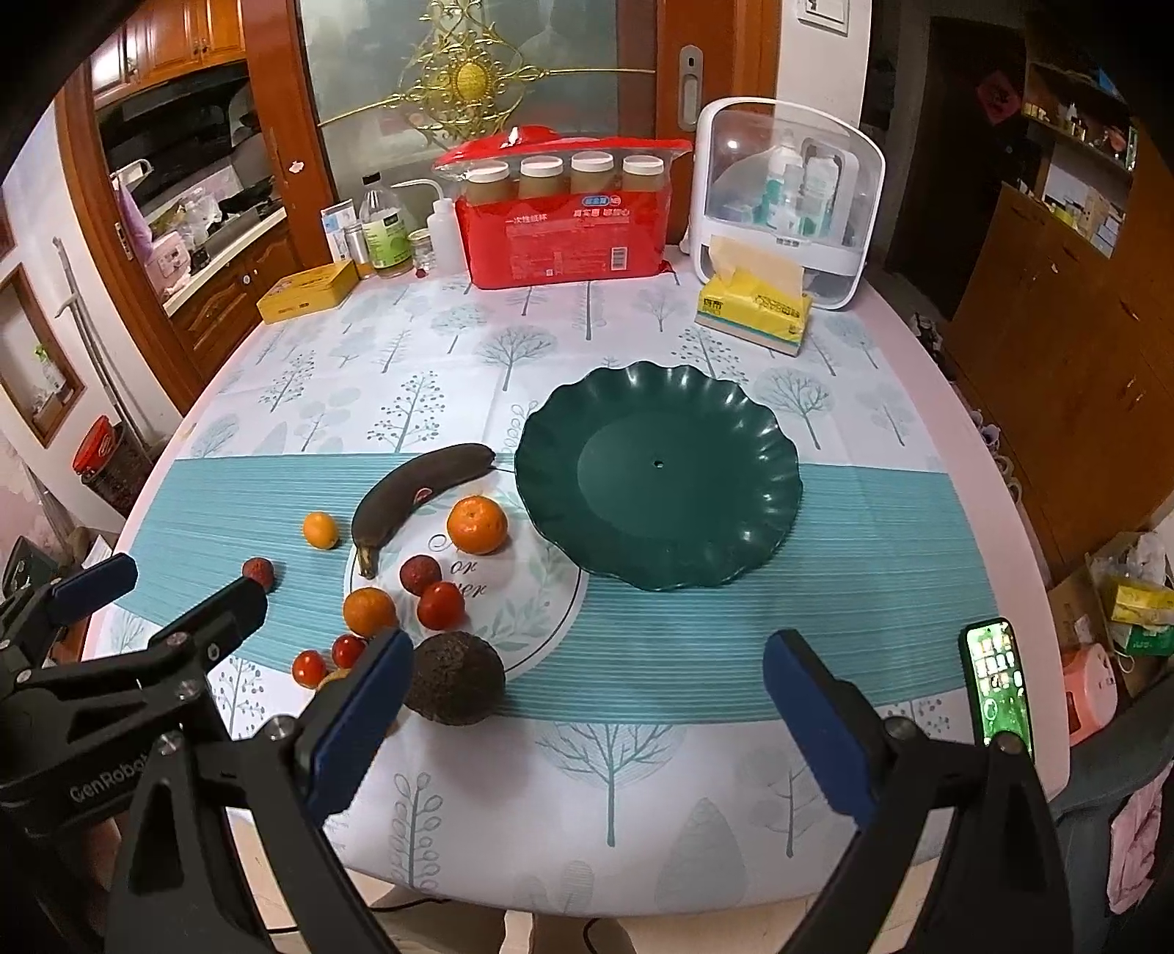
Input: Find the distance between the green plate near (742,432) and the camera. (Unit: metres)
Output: 0.398 m
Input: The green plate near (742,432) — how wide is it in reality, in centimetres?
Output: 24.1 cm
